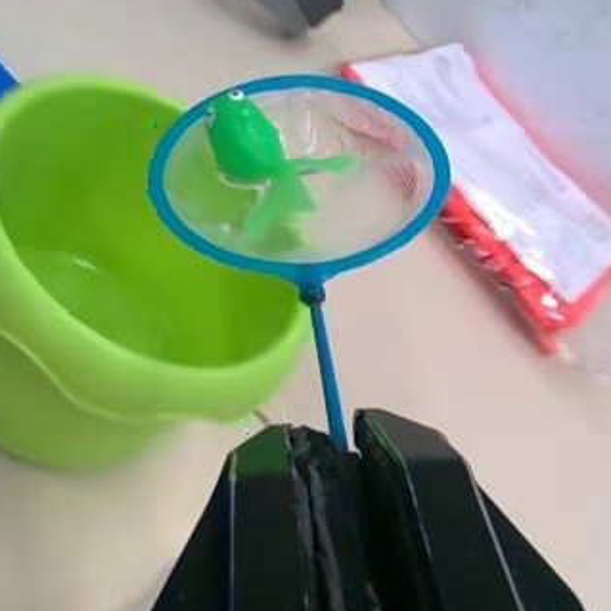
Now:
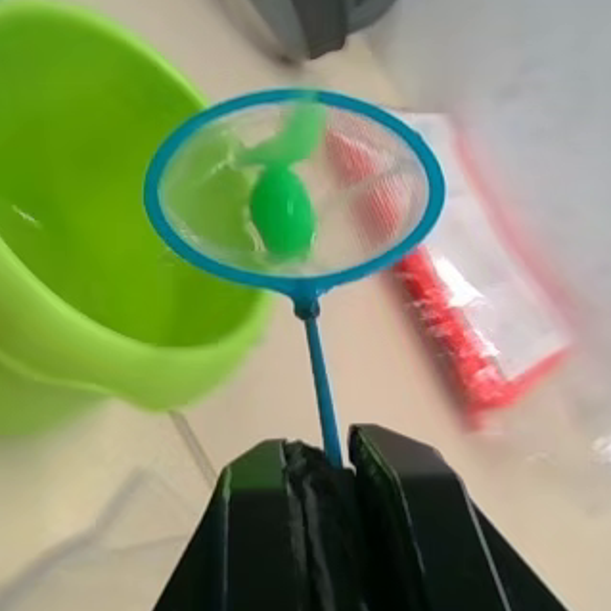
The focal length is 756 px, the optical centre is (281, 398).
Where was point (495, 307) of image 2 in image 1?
[539, 231]
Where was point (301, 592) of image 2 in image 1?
on the gripper
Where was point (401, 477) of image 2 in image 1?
on the gripper
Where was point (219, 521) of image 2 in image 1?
on the gripper
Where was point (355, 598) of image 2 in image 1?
on the gripper
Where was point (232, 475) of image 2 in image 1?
on the gripper
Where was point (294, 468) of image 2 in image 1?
on the gripper
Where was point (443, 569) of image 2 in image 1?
on the gripper
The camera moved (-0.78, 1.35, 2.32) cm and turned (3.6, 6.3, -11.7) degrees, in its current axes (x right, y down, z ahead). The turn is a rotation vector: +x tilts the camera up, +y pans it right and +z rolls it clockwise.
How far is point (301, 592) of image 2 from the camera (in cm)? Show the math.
Match in image 1: it moves with the camera, so can't triangulate
Depth by eye ≈ 6.2 cm
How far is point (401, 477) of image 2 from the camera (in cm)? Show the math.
Match in image 1: it moves with the camera, so can't triangulate
Depth by eye ≈ 7.2 cm
